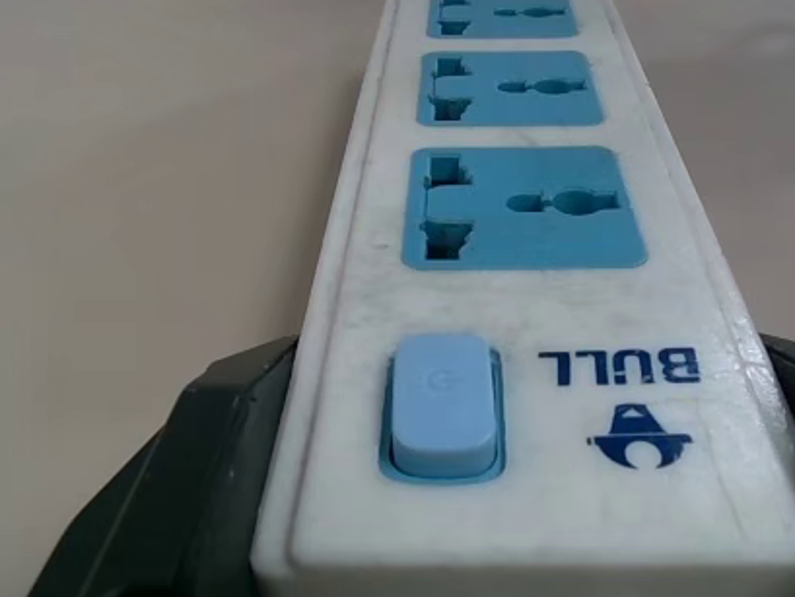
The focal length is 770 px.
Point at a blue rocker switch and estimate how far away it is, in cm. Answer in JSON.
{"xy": [444, 407], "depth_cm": 8.0}
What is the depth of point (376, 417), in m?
0.083
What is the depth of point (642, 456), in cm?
7.9
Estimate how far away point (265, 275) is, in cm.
15.0
